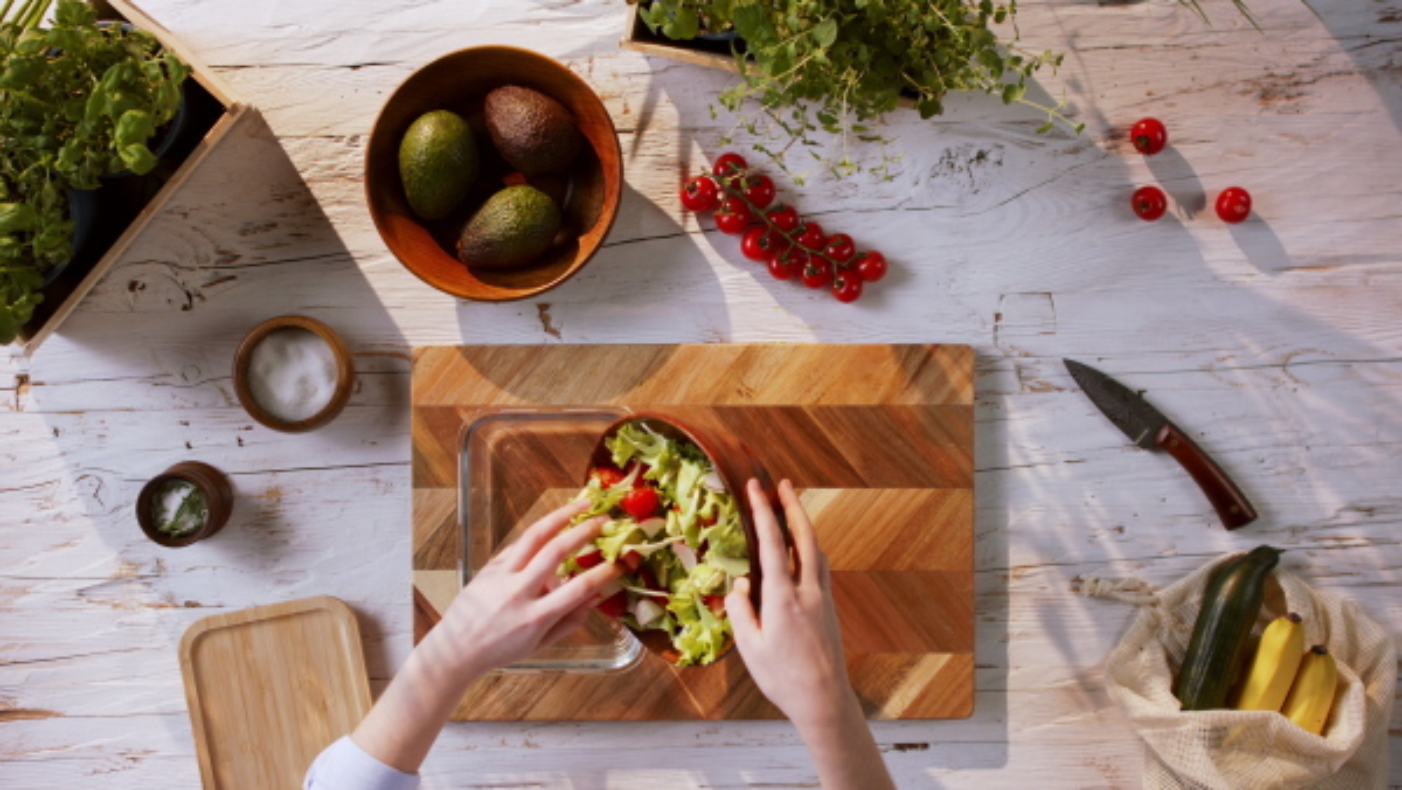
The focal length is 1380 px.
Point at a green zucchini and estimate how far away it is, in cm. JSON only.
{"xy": [1223, 629], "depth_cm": 110.4}
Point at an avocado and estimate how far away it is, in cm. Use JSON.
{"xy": [438, 164], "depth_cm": 105.8}
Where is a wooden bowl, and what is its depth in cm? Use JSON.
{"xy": [468, 101], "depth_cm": 109.8}
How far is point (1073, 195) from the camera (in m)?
1.151
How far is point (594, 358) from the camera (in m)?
1.146
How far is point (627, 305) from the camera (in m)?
1.153
